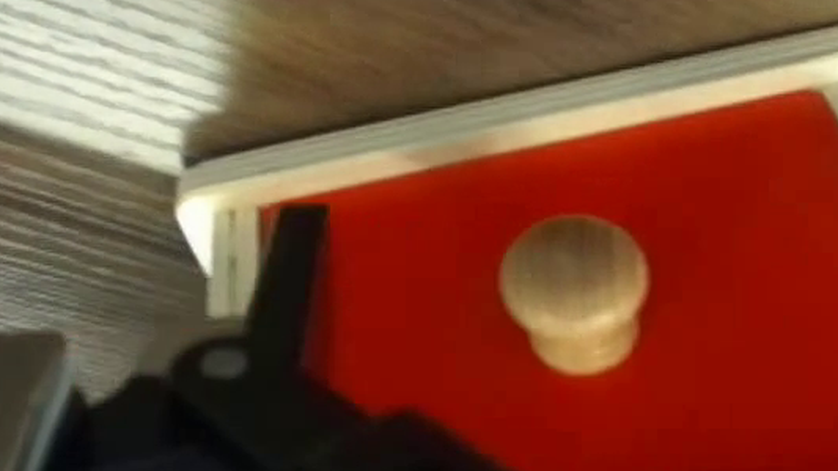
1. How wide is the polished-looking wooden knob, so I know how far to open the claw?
0.9 inches
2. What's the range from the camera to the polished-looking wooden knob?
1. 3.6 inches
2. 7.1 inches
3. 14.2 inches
2
